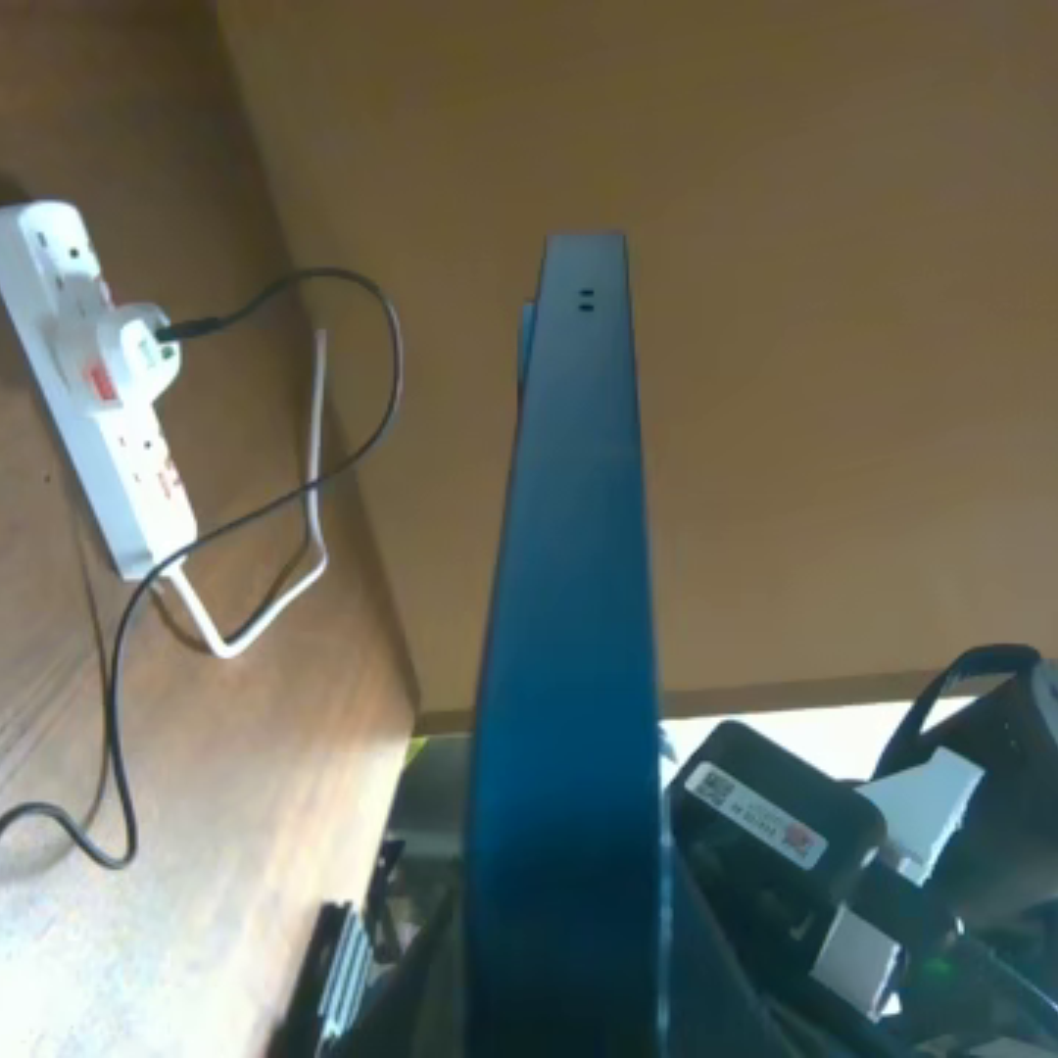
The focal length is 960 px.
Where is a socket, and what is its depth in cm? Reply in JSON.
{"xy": [101, 362], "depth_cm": 46.9}
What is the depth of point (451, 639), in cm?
105.7
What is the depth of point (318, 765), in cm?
78.1
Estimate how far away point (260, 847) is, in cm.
66.4
